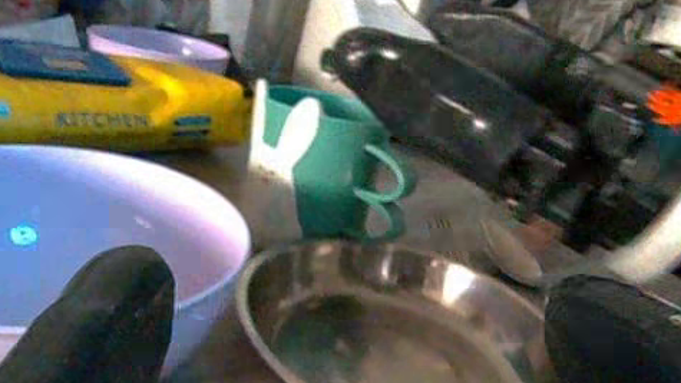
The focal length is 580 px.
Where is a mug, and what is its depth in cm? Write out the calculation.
Pixel: (320, 144)
Endpoints: (250, 161), (413, 175)
Size in pixels = sqrt((413 - 250)^2 + (175 - 161)^2) = 164 px
Actual size: about 9.3 cm
Distance from the camera = focal length * actual size / size in pixels = 580 * 9.3 / 164 = 32.9 cm
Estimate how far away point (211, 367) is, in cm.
24.7
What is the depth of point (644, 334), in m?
0.074
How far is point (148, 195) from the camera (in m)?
0.266
